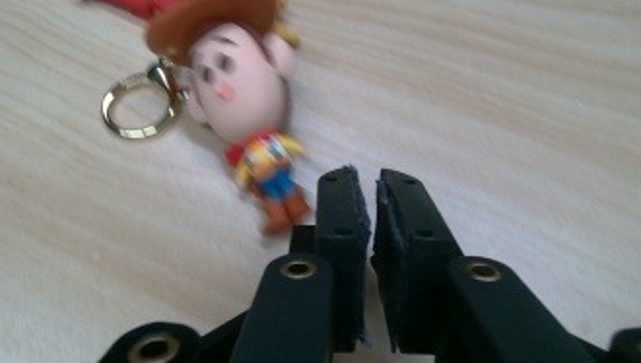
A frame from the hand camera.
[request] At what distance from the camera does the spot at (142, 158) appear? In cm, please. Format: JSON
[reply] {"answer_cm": 12.8}
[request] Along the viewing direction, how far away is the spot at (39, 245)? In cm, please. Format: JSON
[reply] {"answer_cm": 11.4}
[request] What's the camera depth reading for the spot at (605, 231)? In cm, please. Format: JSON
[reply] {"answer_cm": 12.2}
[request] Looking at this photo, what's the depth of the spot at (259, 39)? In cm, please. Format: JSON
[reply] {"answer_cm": 12.3}
